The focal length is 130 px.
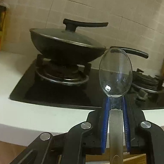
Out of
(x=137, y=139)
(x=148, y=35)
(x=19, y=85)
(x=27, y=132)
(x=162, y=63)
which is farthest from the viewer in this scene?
(x=162, y=63)

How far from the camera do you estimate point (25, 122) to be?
23.7 cm

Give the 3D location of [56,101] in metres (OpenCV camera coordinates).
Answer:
(-0.066, 0.049, 0.336)

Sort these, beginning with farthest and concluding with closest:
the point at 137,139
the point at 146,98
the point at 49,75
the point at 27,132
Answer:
the point at 49,75, the point at 146,98, the point at 27,132, the point at 137,139

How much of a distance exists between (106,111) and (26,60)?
627 mm

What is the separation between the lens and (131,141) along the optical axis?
68 millimetres

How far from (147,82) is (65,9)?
2.001ft

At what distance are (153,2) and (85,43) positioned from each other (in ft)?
2.47

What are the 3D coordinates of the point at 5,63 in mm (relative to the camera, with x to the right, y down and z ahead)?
(-342, -66, 506)

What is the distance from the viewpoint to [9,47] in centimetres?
70.0

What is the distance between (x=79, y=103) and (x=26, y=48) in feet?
1.84

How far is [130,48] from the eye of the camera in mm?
514

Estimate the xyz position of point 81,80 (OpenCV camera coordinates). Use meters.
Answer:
(-0.003, -0.007, 0.503)

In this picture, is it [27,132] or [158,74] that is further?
[158,74]

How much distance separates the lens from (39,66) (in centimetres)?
51.4

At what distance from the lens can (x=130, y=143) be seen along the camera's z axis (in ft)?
0.22

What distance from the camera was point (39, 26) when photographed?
27.41 inches

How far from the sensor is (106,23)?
457 mm

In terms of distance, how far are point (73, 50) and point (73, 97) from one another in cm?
14.0

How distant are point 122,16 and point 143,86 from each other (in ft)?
1.59

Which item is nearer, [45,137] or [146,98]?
[45,137]

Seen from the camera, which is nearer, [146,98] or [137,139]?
[137,139]

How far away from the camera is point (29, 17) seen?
66.4cm
